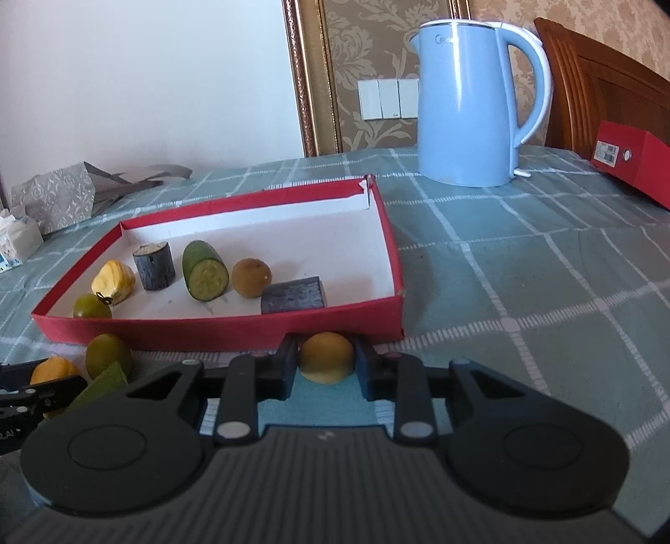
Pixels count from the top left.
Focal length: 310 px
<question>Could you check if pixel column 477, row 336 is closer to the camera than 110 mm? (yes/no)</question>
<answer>no</answer>
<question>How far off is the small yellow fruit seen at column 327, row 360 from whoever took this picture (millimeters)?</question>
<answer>131 mm</answer>
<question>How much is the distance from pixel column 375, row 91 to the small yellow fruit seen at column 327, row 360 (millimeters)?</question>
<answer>637 mm</answer>
